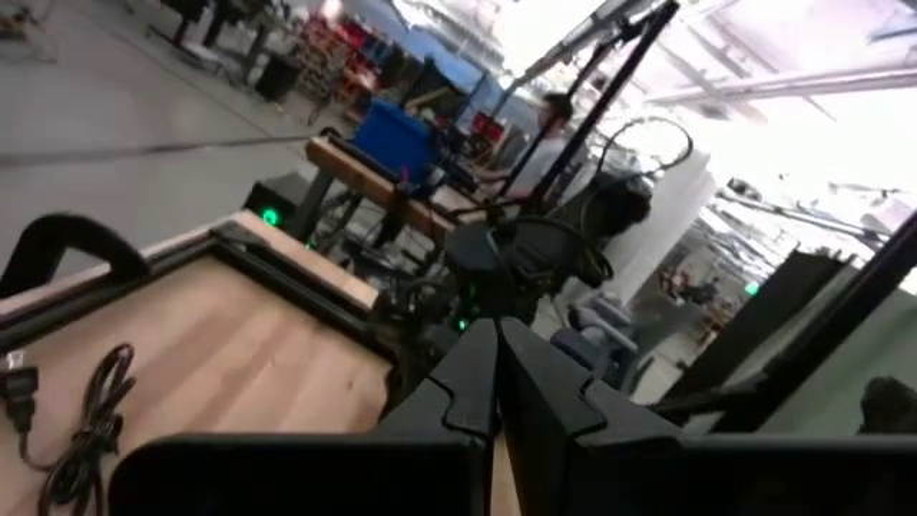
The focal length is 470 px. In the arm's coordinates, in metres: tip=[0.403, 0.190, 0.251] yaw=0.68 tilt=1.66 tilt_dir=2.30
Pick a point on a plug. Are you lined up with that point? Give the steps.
Plug: pixel (23, 400)
Spot straight below the gripper: below the image
Gap right in the image ≈ -0.180 m
Gap up in the image ≈ 0.152 m
Image right, in the arm's axes = (cos(yaw), sin(yaw)) = (cos(0.68), sin(0.68)) = (0.778, 0.629)
Image up, in the arm's axes = (-sin(yaw), cos(yaw)) = (-0.629, 0.778)
Move = gap right · image right + gap up · image up = -0.180 · (0.778, 0.629) + 0.152 · (-0.629, 0.778) = (-0.236, 0.005) m
Goal = tip + move = (0.403, 0.190) + (-0.236, 0.005) = (0.167, 0.195) m
Distance to move = √((-0.236)² + 0.005²) = 0.236 m
Lined up (within 0.02 m)? 0.236 ≥ 0.02, so no
